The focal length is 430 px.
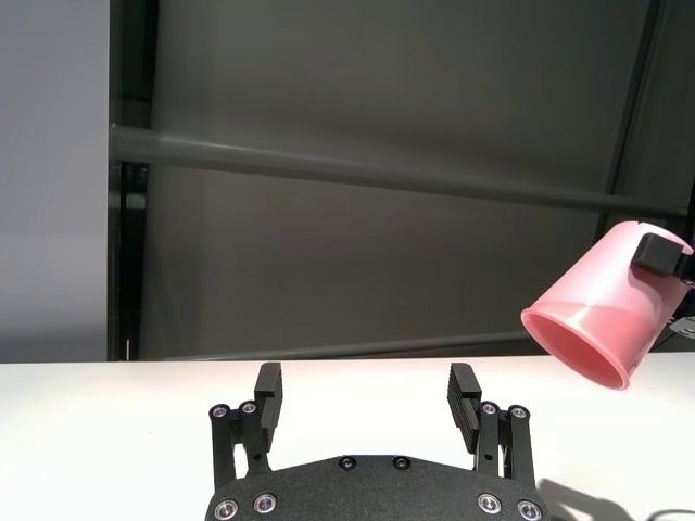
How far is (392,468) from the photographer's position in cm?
11.0

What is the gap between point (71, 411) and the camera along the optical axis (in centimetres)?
35.5

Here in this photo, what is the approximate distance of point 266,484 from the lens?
0.11 meters

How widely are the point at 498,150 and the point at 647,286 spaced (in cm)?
98.7

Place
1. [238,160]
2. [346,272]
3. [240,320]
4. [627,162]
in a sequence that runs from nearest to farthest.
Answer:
1. [238,160]
2. [240,320]
3. [346,272]
4. [627,162]

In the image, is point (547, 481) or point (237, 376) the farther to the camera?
point (237, 376)

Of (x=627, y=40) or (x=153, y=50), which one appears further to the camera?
(x=627, y=40)

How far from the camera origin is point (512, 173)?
117.4 centimetres

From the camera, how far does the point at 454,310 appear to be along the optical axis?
1.19m

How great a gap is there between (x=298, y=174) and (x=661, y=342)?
1.07 meters

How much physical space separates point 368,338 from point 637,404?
650mm

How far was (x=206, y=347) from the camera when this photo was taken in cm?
91.4

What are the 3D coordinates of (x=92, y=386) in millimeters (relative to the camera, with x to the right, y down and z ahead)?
(-235, 119, 395)

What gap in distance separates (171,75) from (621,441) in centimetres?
87.0

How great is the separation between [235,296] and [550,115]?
97.6cm

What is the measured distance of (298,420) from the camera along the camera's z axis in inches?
15.25

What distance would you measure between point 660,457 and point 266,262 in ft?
2.37

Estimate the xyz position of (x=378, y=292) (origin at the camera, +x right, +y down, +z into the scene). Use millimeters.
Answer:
(86, 82, 1064)

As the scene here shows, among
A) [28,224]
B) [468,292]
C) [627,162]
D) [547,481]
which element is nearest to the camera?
[547,481]

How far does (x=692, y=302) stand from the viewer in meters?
0.26

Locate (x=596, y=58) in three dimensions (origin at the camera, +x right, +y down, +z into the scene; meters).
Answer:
(0.715, -0.570, 1.191)

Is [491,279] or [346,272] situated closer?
[346,272]

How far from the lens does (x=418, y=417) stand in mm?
418
